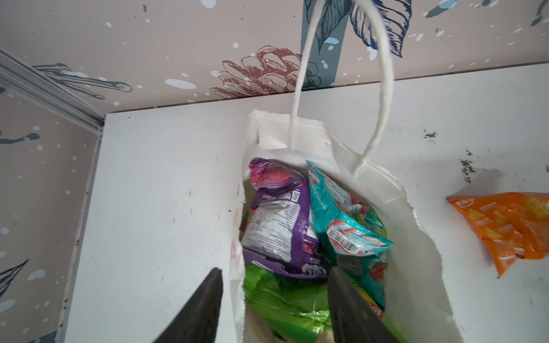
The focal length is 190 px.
For the log: distance between the surface at <210, 179> and the purple packet seen at <279, 226> (centimeters)? Number only. Don't guess: give none if it isn't shown.
27.7
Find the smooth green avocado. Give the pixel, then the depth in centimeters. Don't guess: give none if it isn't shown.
none
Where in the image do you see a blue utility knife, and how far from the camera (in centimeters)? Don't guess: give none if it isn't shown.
none
